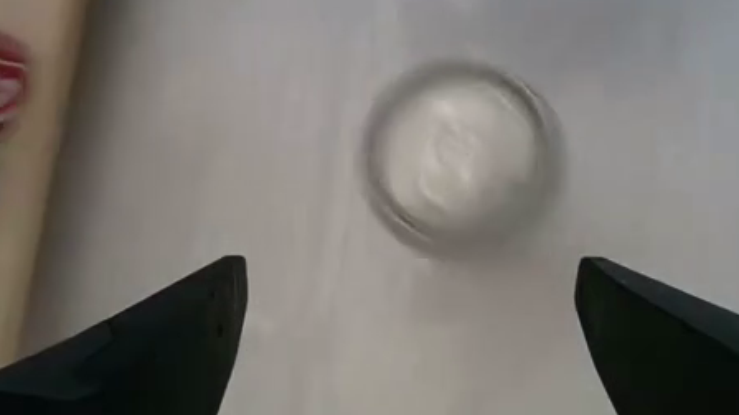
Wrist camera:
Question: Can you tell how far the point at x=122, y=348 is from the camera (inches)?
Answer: About 2.6 in from the camera.

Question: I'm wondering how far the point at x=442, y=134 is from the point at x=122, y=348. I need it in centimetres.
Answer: Approximately 23.5 cm.

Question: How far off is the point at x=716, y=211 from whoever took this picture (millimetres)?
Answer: I'd estimate 253 mm.

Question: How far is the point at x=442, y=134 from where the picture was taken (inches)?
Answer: The depth is 11.2 in.

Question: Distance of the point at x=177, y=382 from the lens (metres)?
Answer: The depth is 0.076 m.

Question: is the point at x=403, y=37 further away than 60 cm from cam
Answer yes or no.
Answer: No

